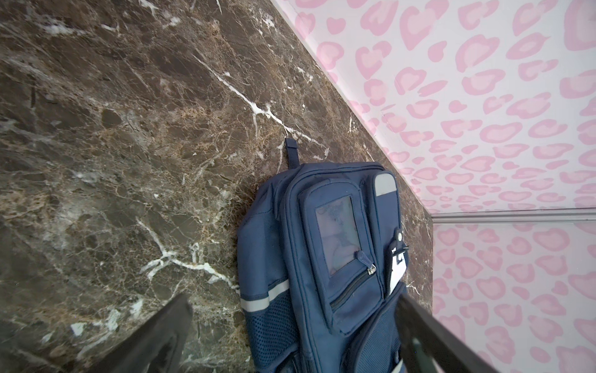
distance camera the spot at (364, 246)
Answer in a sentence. Looking through the camera, the spot at (364, 246) is about 30.8 centimeters away.
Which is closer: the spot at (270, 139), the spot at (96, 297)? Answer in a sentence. In the comparison between the spot at (270, 139) and the spot at (96, 297), the closer to the camera is the spot at (96, 297).
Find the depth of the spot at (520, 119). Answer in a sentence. The photo places the spot at (520, 119) at a depth of 46.7 centimeters.
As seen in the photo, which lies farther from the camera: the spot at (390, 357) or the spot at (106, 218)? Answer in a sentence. From the camera's viewpoint, the farther of the spot at (390, 357) and the spot at (106, 218) is the spot at (390, 357).
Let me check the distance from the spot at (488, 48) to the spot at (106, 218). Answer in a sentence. The Euclidean distance from the spot at (488, 48) to the spot at (106, 218) measures 62.2 centimeters.
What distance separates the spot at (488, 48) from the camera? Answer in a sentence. Looking through the camera, the spot at (488, 48) is about 38.0 centimeters away.
